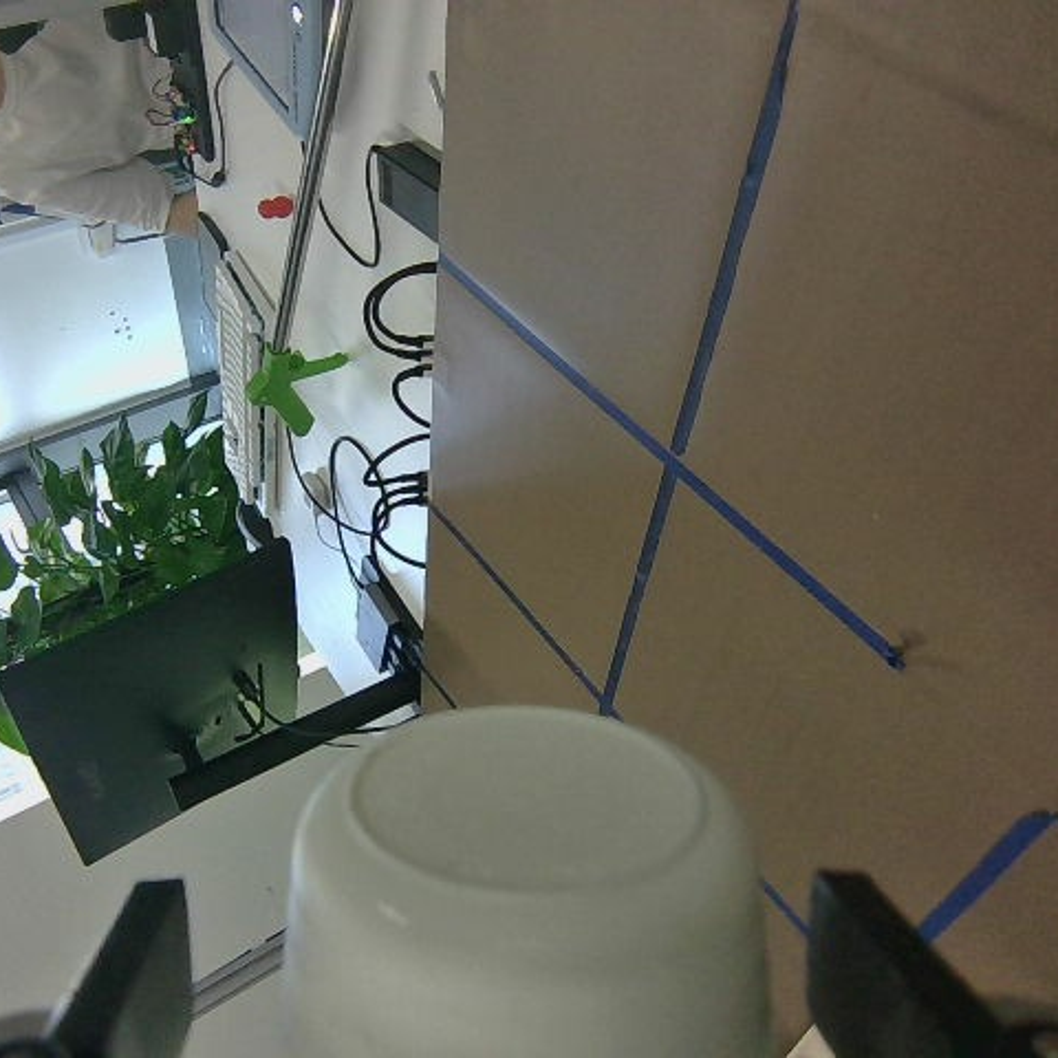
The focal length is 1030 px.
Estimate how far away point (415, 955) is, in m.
0.112
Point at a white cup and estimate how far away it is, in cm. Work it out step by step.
Position in the image: (523, 882)
Edge pixels: (292, 881), (757, 881)
Size in the image = 757 - 292 = 465 px
Real size: about 5.6 cm
Depth = focal length * real size / size in the image = 1030 * 5.6 / 465 = 12.4 cm
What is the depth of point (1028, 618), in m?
0.408
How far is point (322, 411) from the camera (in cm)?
122.1
